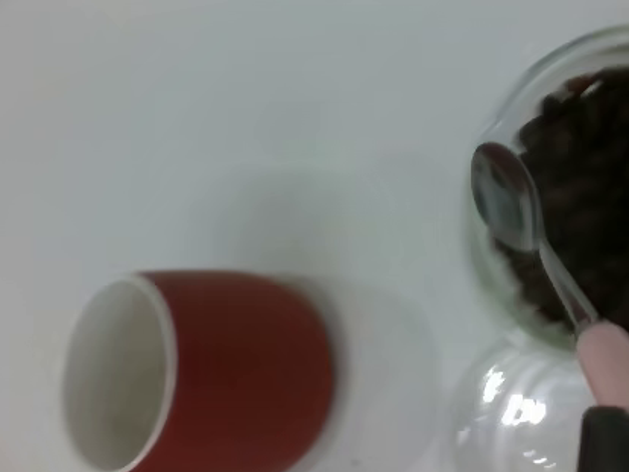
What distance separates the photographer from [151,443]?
1.102 ft

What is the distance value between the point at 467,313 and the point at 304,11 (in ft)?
0.581

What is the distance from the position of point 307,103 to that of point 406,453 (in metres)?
0.167

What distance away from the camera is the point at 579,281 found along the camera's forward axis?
0.825 feet

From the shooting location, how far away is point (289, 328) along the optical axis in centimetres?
38.0

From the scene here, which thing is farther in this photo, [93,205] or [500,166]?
[93,205]

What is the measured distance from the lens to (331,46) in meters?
0.428

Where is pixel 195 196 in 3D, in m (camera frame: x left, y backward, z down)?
(0.063, -0.485, -0.021)

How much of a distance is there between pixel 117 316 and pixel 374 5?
177mm

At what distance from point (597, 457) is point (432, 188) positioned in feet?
0.870

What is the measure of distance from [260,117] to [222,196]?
45 millimetres

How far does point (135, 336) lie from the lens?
38.4 cm

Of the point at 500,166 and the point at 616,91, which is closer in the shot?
the point at 500,166

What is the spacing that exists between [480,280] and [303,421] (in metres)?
0.143

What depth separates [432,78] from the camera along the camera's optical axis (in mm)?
383

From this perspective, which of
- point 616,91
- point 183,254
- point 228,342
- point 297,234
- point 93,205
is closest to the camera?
point 616,91

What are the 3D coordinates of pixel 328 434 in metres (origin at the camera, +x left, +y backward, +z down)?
(-0.006, -0.395, 0.085)

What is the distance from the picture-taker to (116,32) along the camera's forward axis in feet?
1.848

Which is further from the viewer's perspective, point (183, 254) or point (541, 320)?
point (183, 254)

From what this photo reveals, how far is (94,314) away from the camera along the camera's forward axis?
382 millimetres

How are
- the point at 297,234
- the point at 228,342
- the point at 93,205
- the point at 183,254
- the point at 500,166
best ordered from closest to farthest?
the point at 500,166, the point at 228,342, the point at 297,234, the point at 183,254, the point at 93,205

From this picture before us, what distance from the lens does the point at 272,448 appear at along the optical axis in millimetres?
374

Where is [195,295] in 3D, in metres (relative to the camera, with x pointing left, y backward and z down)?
(0.046, -0.360, 0.023)
